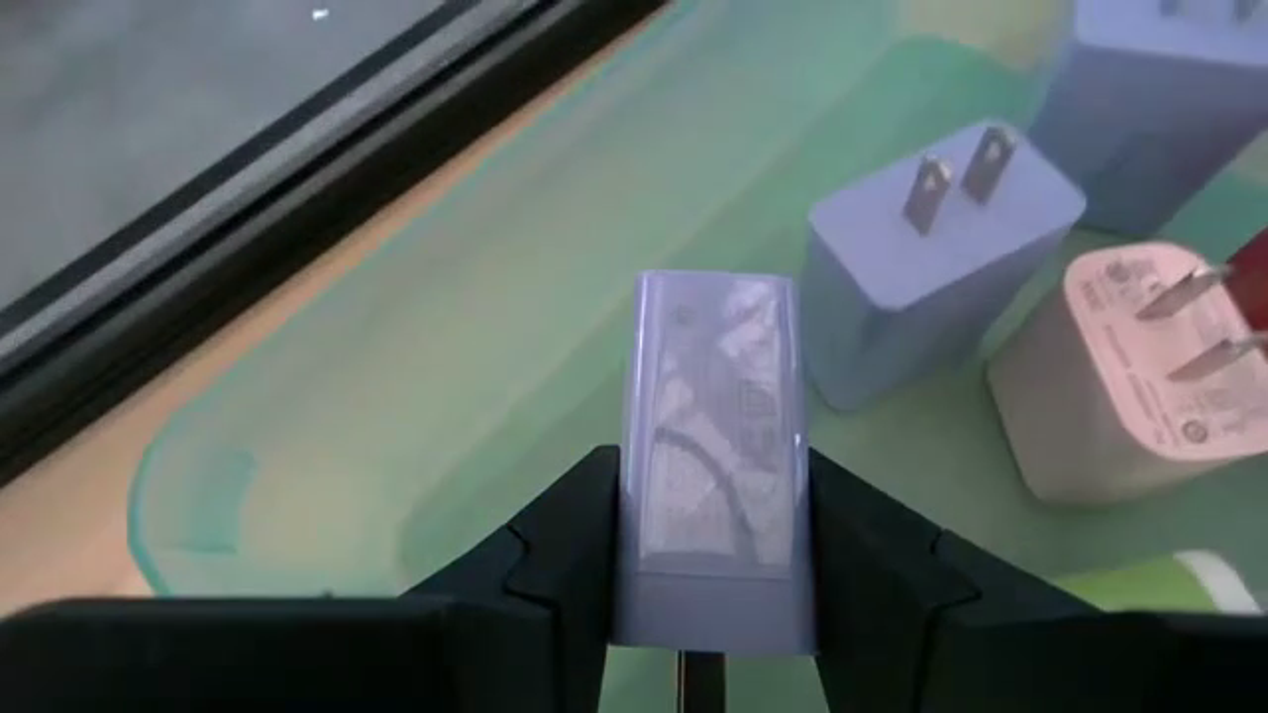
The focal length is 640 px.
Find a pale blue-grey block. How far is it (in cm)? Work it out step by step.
Location: (718, 418)
Endpoints: (714, 272), (714, 650)
Size in the image = 650 − 272 = 378 px
Real size ≈ 5.4 cm
Depth = focal length × real size ÷ size in the image = 640 × 5.4 ÷ 378 = 9.1 cm
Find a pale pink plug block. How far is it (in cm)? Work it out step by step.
Location: (1110, 387)
Endpoints: (1087, 252), (1166, 486)
Size in the image = √((1166 − 1087)² + (486 − 252)²) = 247 px
Real size ≈ 4.7 cm
Depth = focal length × real size ÷ size in the image = 640 × 4.7 ÷ 247 = 12.2 cm
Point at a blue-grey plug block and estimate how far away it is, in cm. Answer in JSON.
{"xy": [932, 268], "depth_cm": 11.3}
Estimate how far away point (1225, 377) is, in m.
0.11
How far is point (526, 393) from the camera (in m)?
0.17
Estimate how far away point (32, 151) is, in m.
1.53
